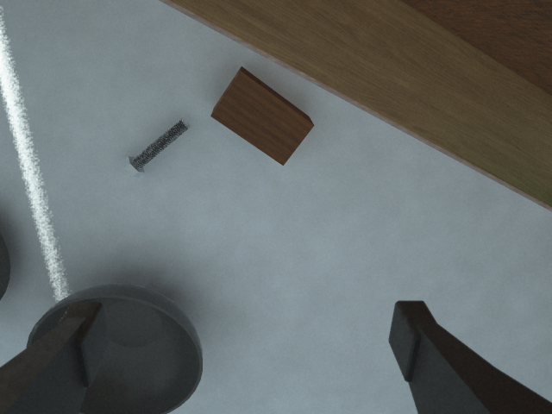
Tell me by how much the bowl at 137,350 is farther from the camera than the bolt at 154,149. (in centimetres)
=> 10 centimetres.
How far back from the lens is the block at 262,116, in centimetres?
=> 30 centimetres.
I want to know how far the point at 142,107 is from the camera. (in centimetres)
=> 33 centimetres.
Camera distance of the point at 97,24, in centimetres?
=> 30 centimetres.
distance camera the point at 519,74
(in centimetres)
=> 114 centimetres.
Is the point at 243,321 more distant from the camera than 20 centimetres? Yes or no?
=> Yes.
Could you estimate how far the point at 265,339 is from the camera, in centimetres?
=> 43 centimetres.
